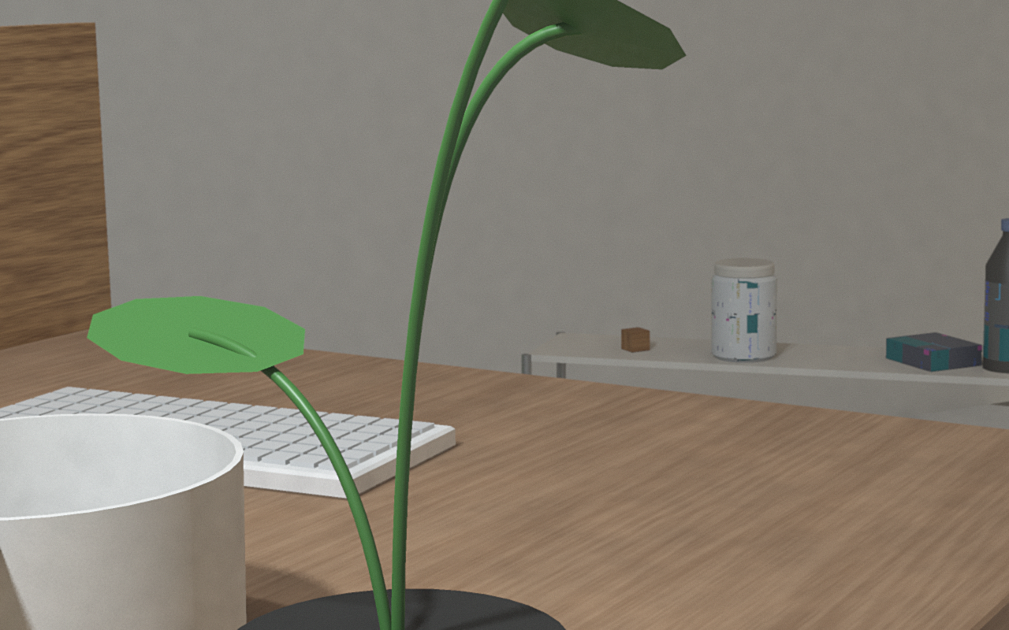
(1) I need to know: is the point at (x=364, y=530) over 43 in from the camera?
A. Yes
B. No
Solution: B
(2) I need to know: is the point at (x=395, y=439) over 100 in from the camera?
A. No
B. Yes
Solution: A
(3) I need to know: is the point at (x=22, y=621) over 12 in from the camera?
A. Yes
B. No
Solution: A
(4) I need to know: is the point at (x=280, y=82) over 210 in from the camera?
A. Yes
B. No
Solution: B
(5) I need to know: is the point at (x=576, y=629) over 20 in from the camera?
A. Yes
B. No
Solution: A
(6) I need to know: is the point at (x=250, y=282) over 320 in from the camera?
A. No
B. Yes
Solution: A
(7) distance camera the point at (x=245, y=467)
A. 86.7 in
B. 60.9 in
C. 123.6 in
D. 42.7 in
Solution: D
